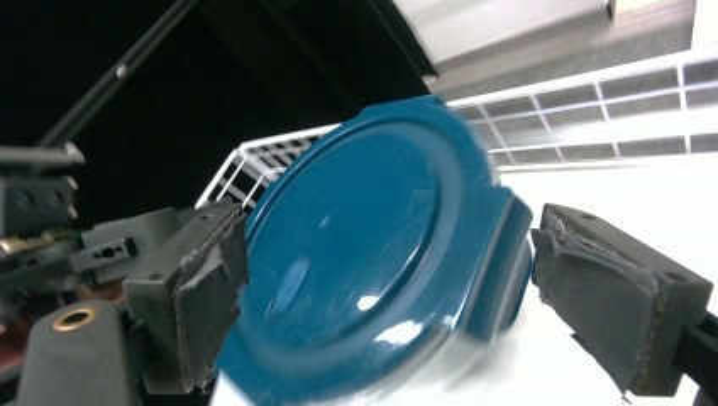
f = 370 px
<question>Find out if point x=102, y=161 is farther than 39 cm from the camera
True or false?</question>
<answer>True.</answer>
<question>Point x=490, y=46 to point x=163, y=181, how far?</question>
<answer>Straight-line distance, point x=490, y=46 to point x=163, y=181: 129.2 cm.</answer>
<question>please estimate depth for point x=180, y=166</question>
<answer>The z-distance from the camera to point x=180, y=166 is 102.4 cm.</answer>
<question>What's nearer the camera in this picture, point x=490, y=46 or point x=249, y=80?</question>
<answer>Weighing point x=490, y=46 against point x=249, y=80 for camera distance, the nearer is point x=249, y=80.</answer>
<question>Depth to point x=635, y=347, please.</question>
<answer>Seen from the camera, point x=635, y=347 lies at a depth of 6.6 cm.</answer>
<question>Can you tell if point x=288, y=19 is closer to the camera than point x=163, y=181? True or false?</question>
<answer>False.</answer>
